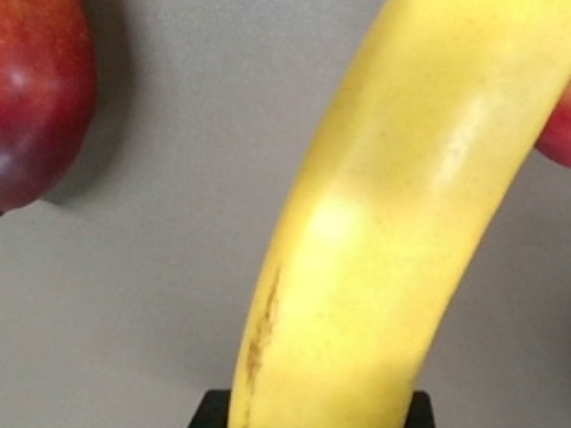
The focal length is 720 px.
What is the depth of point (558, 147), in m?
0.194
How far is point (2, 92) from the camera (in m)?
0.224
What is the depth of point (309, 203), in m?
0.126
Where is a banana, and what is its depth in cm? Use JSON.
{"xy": [462, 66], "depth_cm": 11.8}
